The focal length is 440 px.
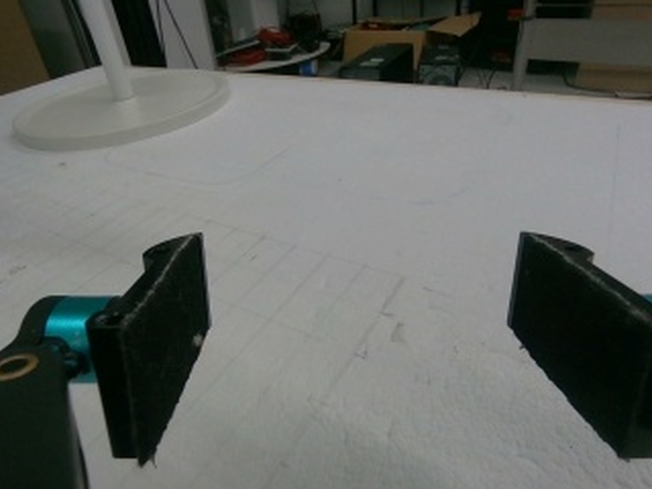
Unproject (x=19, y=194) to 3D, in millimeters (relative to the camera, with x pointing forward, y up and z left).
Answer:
(303, 35, 215)

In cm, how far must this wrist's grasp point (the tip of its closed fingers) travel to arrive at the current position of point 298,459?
6.3

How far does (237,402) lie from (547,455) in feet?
0.32

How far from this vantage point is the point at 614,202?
23.1cm

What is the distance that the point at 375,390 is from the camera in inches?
5.94

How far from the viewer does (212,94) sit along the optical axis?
42.4cm

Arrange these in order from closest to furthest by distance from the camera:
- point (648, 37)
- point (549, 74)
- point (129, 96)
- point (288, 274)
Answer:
point (288, 274)
point (129, 96)
point (648, 37)
point (549, 74)

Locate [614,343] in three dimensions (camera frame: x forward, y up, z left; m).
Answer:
(0.072, -0.016, -0.046)

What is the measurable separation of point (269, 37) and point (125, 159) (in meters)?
2.85

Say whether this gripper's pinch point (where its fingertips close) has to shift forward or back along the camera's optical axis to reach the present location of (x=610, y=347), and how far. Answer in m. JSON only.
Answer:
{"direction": "back", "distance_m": 0.040}

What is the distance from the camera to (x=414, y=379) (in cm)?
15.3

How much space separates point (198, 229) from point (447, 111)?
0.23 meters

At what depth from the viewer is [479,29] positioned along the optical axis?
2.47 m

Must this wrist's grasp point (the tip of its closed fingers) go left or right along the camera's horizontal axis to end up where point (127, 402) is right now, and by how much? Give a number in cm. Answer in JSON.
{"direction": "left", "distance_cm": 3.5}

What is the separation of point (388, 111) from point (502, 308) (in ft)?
0.78

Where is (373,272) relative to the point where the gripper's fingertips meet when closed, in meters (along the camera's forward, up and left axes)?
(0.089, -0.006, -0.016)

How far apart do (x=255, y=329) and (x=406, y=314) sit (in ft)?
0.20

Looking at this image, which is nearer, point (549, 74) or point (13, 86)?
point (13, 86)

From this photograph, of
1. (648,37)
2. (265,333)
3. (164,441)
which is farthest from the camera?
(648,37)

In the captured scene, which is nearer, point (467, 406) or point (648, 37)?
point (467, 406)

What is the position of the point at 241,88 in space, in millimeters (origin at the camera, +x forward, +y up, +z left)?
(471, 167, 91)

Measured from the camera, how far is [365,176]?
0.28 metres

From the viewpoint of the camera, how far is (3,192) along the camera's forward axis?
1.016 ft

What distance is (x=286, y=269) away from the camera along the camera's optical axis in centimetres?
20.9

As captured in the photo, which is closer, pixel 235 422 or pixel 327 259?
pixel 235 422

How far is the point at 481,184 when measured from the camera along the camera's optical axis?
258 millimetres

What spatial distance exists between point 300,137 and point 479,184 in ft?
0.47
